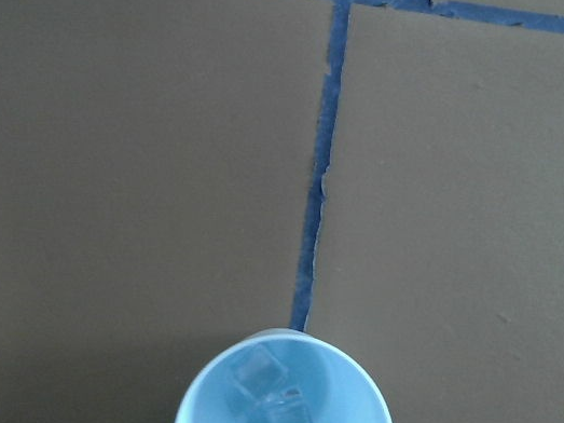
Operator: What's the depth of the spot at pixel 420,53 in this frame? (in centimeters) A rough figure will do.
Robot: 27 centimeters
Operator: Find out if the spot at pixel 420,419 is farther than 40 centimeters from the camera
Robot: No
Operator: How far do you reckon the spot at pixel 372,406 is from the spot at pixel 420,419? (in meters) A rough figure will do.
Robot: 0.08 meters
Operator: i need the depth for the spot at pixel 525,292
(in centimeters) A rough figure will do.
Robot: 26 centimeters
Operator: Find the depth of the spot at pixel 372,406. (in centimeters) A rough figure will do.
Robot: 19 centimeters
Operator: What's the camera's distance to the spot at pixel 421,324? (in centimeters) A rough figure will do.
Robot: 26 centimeters
